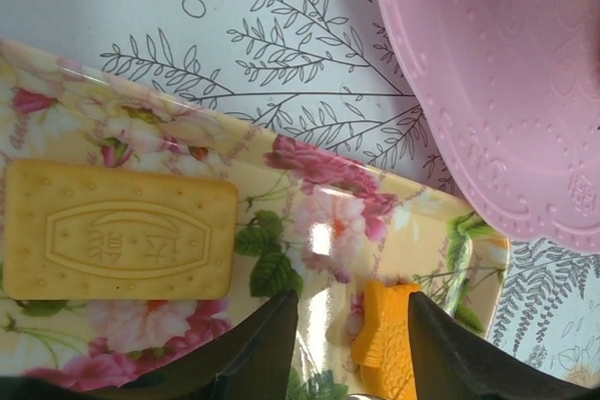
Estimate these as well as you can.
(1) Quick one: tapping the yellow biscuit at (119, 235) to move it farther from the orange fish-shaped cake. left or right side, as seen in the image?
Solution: right
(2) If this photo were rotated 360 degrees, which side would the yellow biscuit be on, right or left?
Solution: left
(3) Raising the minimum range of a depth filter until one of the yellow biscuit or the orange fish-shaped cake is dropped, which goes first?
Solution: the yellow biscuit
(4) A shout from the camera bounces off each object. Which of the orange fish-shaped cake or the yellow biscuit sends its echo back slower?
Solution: the orange fish-shaped cake
